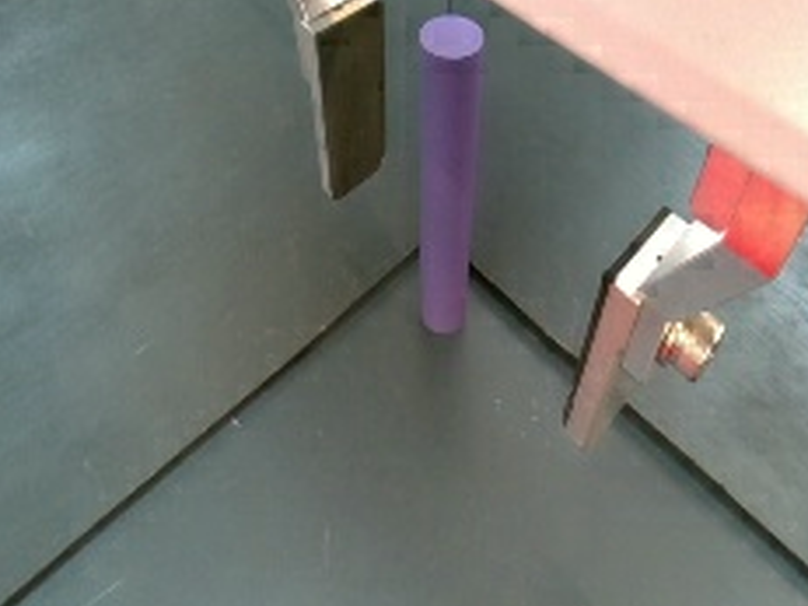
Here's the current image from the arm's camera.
Operator: The slim purple peg at (x=449, y=173) width? In cm, please.
Robot: Approx. 2.9 cm
